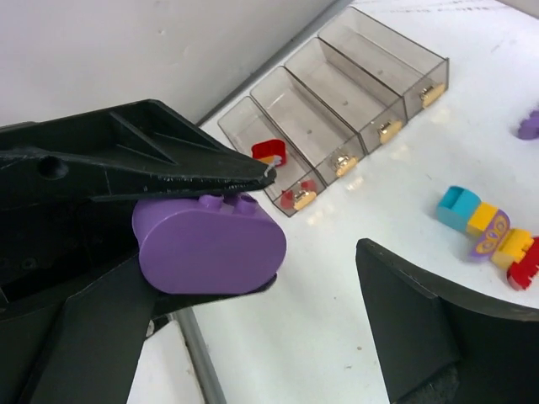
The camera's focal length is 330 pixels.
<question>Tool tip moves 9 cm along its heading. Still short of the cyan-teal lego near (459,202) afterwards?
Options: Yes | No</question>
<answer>Yes</answer>
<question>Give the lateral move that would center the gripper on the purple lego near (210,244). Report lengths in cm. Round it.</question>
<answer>2 cm left</answer>
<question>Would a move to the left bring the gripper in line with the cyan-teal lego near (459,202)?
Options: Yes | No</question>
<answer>No</answer>
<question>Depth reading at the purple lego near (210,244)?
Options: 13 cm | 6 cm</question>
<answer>13 cm</answer>
